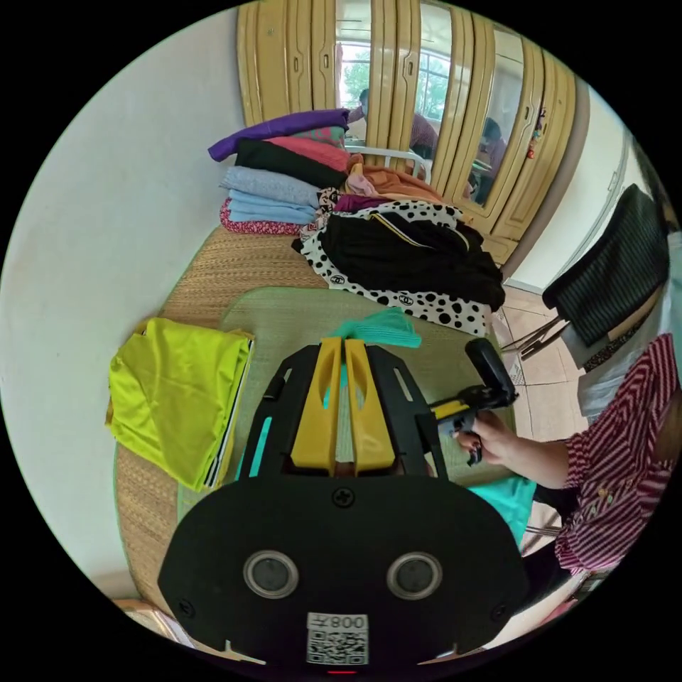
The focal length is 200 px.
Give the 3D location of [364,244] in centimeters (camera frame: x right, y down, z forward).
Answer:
(4.9, -24.6, 43.9)

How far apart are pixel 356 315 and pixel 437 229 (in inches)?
11.72

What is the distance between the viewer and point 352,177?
0.52 m

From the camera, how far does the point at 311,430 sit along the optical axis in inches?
2.81

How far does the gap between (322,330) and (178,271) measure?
553mm

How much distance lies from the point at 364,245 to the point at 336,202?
7.60 inches

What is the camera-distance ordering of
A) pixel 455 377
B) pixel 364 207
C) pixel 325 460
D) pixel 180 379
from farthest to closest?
pixel 364 207 → pixel 455 377 → pixel 180 379 → pixel 325 460

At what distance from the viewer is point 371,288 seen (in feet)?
1.46

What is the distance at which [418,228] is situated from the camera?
40.9 centimetres

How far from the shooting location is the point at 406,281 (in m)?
0.43

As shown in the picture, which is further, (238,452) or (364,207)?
(364,207)

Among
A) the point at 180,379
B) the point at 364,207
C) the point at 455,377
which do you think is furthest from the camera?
the point at 364,207

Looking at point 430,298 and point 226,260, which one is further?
point 226,260

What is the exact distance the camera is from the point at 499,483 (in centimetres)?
23.5

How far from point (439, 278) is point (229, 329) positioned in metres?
0.49

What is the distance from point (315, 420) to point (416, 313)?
1.297 feet

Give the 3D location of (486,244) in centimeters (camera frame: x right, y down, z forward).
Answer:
(93.9, -67.8, 101.1)

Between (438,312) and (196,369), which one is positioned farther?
(438,312)

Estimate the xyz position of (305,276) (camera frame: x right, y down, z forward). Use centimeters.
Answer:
(-9.6, -17.9, 47.8)

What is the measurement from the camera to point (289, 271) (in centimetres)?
49.0

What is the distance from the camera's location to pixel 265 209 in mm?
510

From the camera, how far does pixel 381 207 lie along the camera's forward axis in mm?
431

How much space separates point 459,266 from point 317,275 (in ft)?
1.14
